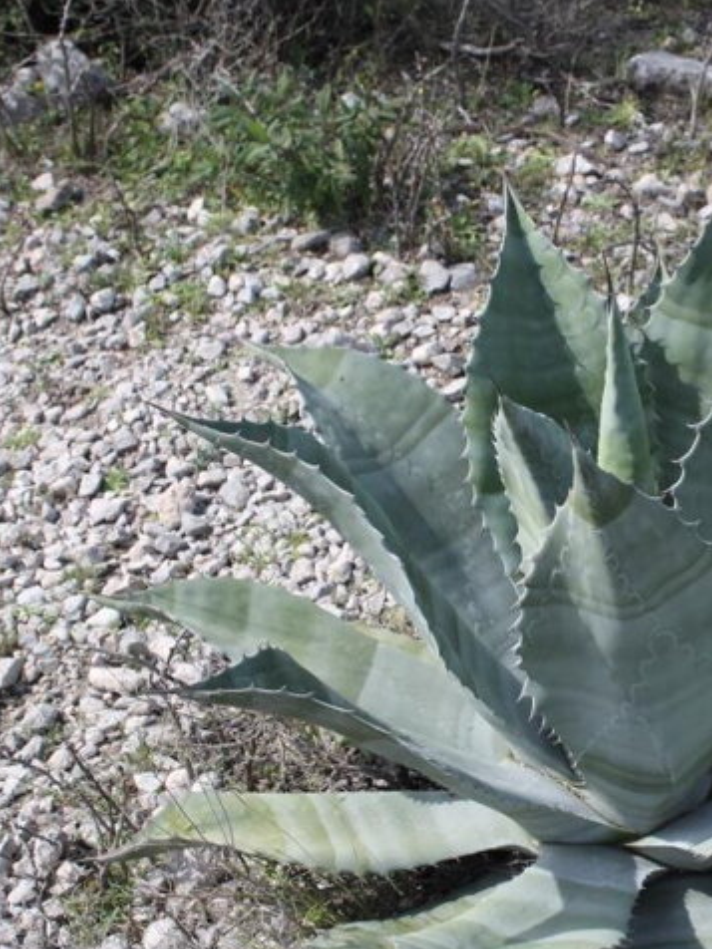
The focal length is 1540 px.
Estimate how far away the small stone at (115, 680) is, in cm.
306.6
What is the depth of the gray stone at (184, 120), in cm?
444.5
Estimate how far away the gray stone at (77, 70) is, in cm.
460.5
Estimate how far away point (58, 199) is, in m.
4.367
